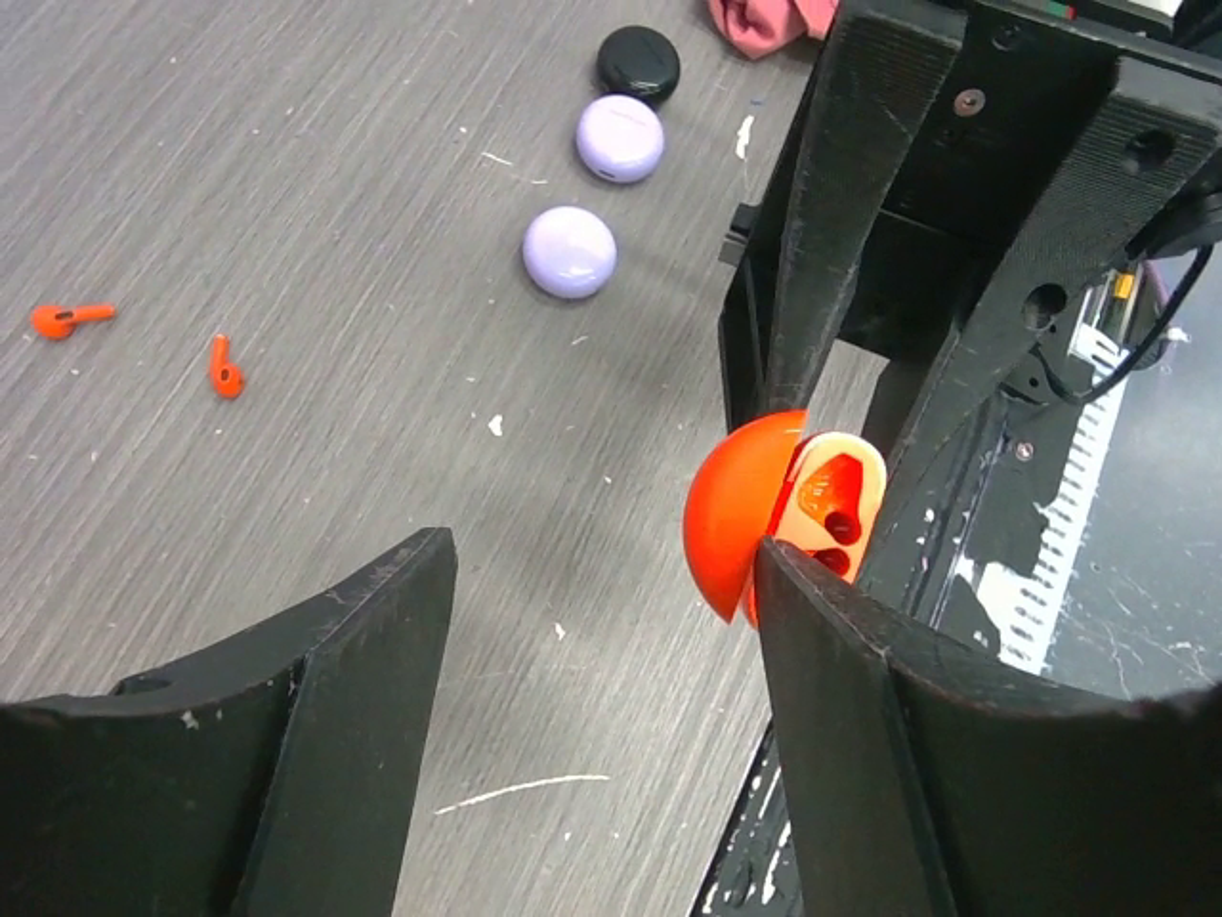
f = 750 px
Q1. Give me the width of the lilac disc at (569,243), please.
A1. 1.9 inches, roughly.

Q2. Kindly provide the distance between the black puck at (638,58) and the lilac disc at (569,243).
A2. I'd say 5.1 inches.

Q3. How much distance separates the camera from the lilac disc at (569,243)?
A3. Depth: 15.3 inches.

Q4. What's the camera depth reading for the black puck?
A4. 16.7 inches or so.

